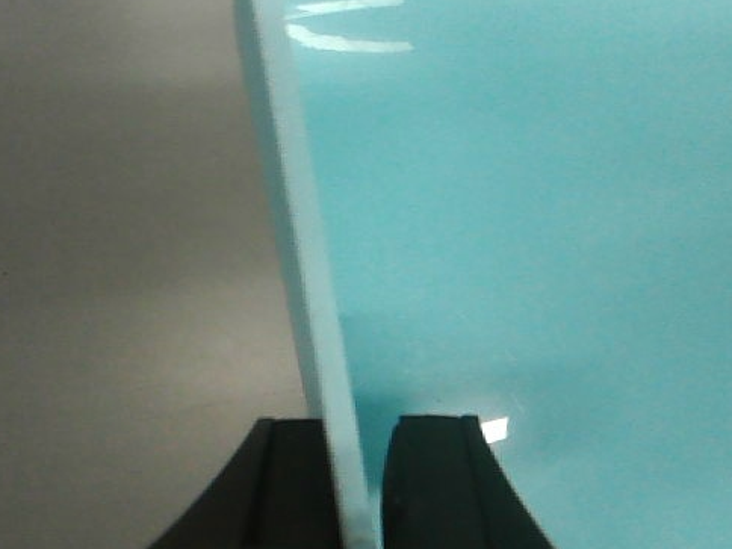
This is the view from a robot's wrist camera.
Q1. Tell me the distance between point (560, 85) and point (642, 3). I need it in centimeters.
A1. 3.6

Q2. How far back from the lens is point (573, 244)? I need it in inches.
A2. 7.8

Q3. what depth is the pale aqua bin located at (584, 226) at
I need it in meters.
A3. 0.199

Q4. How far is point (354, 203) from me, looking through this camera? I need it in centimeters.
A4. 18.6

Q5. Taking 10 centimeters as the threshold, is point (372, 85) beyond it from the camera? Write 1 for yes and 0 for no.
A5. 1

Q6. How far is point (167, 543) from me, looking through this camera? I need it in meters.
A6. 0.077

